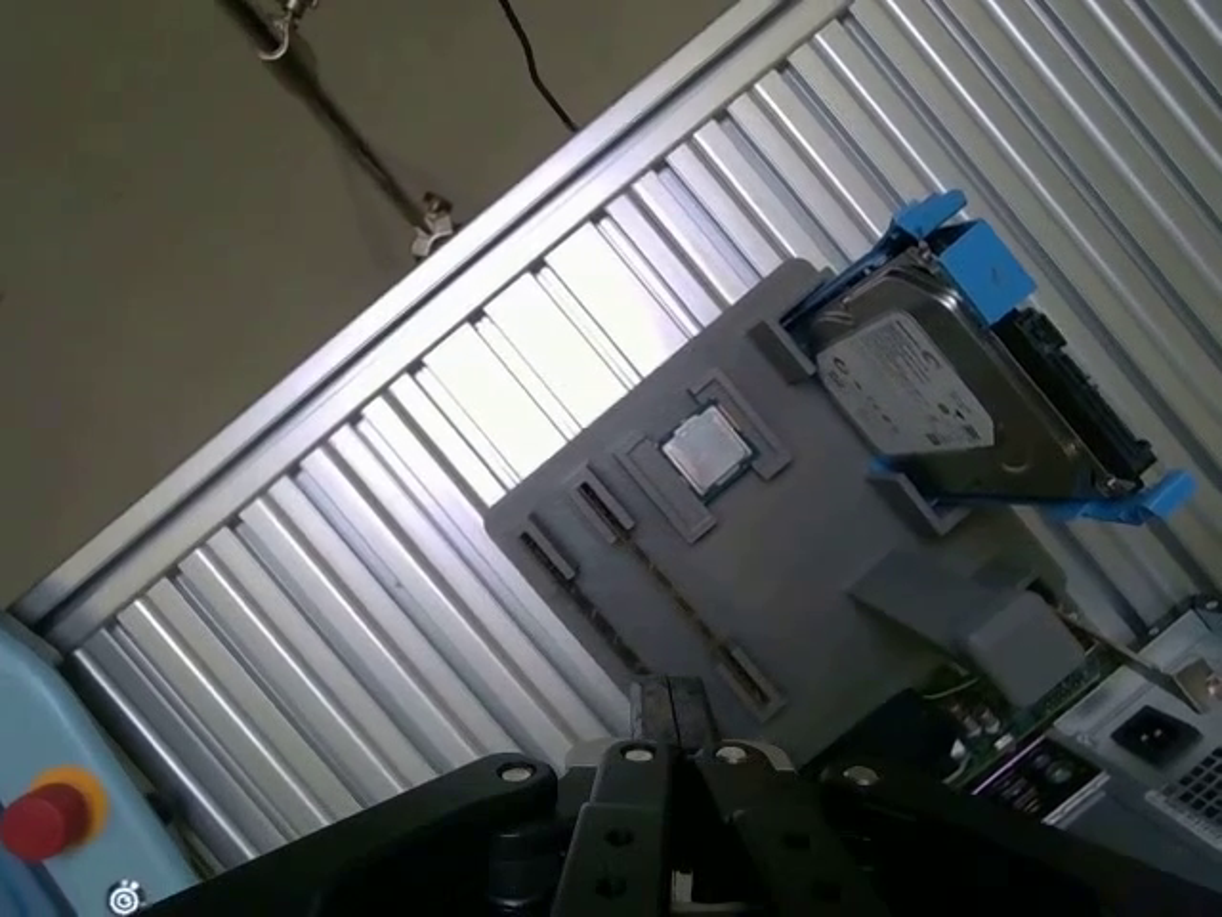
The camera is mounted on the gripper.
The span of the processor chip from edge to edge is 1.3 in.
The segment joining the red button at pixel (44, 822) and the processor chip at pixel (707, 447) has a length of 13.0 in.
Measured from the camera, the processor chip is 14.1 in away.
